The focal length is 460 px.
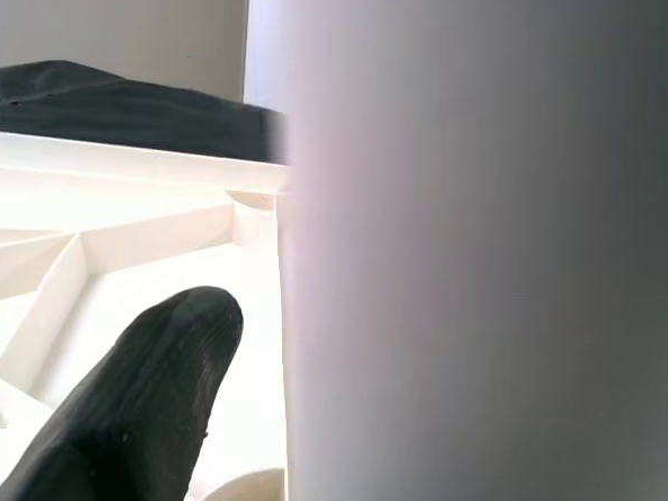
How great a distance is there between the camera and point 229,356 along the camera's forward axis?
0.090 metres

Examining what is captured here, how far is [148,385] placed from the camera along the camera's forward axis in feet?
0.213

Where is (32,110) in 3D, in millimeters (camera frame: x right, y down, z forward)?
(-358, -167, 532)

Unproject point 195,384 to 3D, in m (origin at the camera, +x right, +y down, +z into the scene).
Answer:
(-0.023, 0.022, 0.074)

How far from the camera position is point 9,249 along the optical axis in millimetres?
271

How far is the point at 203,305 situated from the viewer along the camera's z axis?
86 millimetres

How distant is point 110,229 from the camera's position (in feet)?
0.973

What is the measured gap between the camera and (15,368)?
0.211m

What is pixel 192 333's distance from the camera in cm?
7.7

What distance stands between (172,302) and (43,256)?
9.51 inches

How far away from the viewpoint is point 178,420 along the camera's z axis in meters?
0.068

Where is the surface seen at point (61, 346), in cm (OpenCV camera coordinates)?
(-15.0, 5.3, 24.8)

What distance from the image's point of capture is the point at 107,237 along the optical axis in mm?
297

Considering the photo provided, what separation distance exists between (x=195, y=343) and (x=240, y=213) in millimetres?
267
